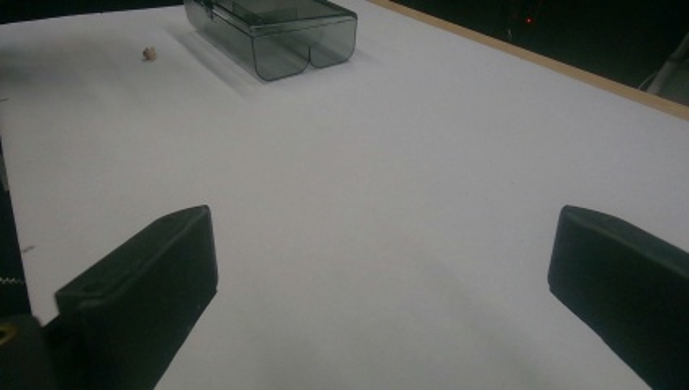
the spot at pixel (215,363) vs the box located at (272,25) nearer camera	the spot at pixel (215,363)
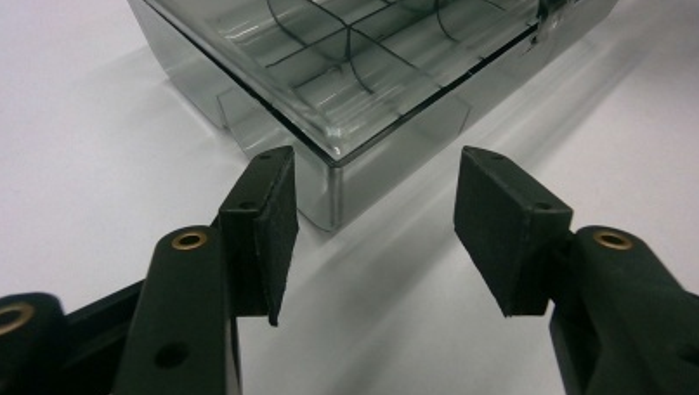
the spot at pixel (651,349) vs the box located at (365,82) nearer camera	the spot at pixel (651,349)
